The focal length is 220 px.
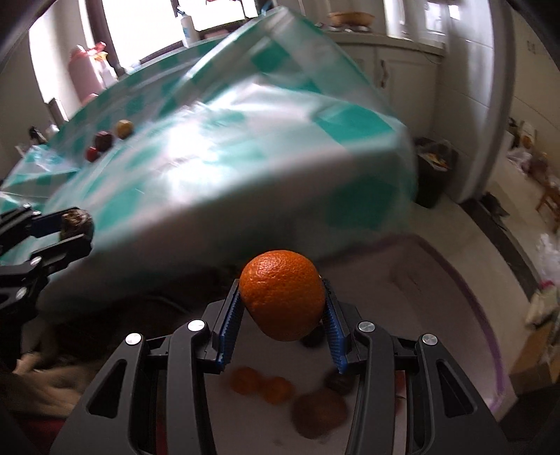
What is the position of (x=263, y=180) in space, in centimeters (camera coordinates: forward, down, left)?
(13.7, -3.3, 1.2)

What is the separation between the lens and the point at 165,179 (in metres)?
0.16

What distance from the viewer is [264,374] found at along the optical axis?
24.7cm

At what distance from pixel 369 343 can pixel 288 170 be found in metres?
0.11

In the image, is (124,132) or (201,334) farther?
(124,132)

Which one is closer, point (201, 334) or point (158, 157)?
point (201, 334)

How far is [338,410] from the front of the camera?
0.16 m

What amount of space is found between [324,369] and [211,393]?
0.16 metres

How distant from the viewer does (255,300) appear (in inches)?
3.54

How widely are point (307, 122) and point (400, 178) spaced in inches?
3.80

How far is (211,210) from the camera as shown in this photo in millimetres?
134

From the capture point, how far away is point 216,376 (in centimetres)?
24.4

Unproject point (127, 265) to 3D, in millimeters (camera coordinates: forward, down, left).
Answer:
(134, 27, 119)

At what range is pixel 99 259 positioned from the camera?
12.3 centimetres

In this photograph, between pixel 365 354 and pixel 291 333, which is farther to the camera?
pixel 291 333

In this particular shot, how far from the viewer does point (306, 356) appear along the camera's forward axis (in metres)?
0.26

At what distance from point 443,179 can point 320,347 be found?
0.93 metres

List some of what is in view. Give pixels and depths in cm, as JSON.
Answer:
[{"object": "loose fruits", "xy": [276, 390], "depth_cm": 20.6}, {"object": "orange", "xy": [282, 296], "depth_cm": 8.6}]
